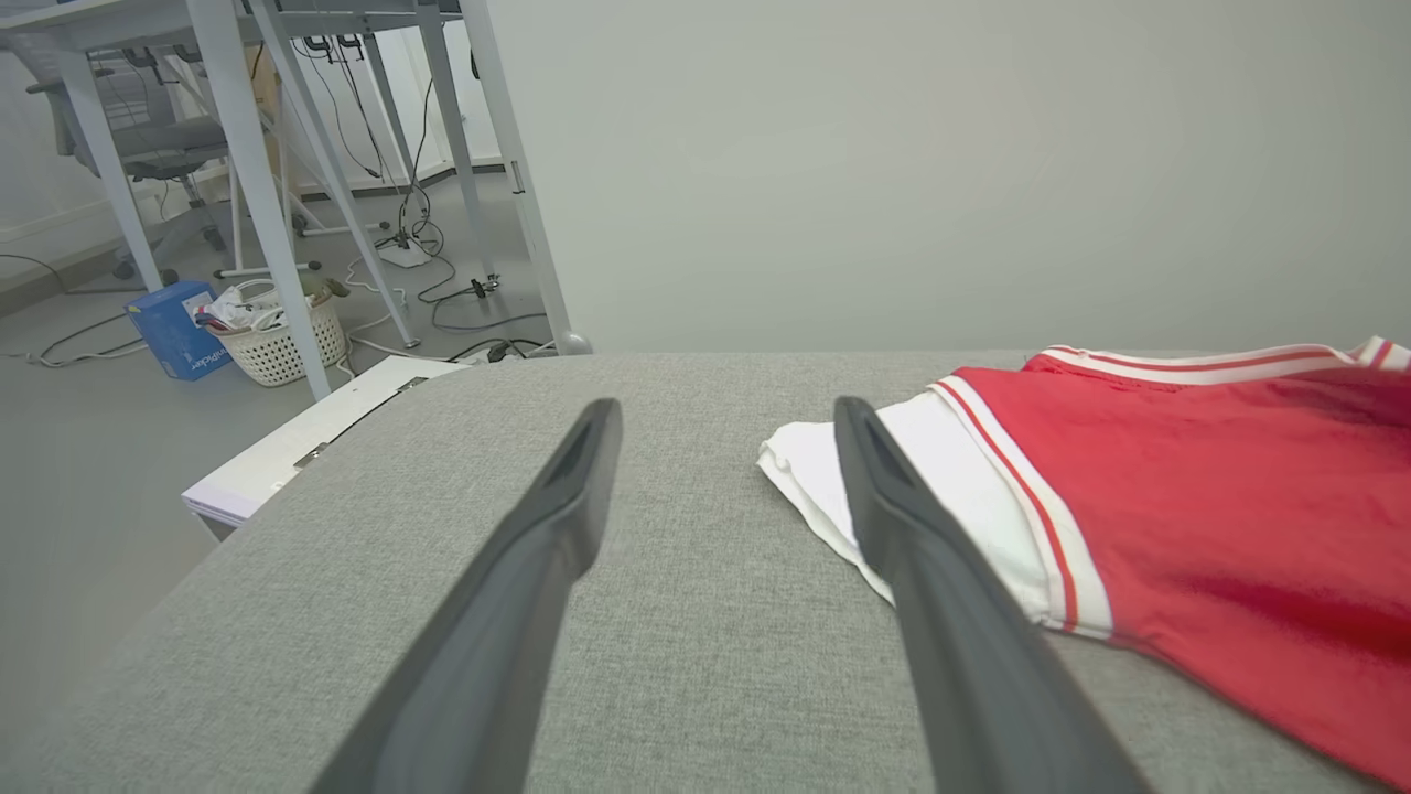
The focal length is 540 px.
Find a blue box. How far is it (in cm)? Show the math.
Location: (178, 332)
Edges: (164, 288), (205, 375)
Span in pixels = √((205 - 164)² + (375 - 288)²) = 96 px
Actual span ≈ 20.6 cm
Depth = focal length · actual span / span in pixels = 540 · 20.6 / 96 = 115.9 cm
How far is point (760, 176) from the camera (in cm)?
52.1
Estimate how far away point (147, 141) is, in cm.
162.5
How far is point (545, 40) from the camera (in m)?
0.49
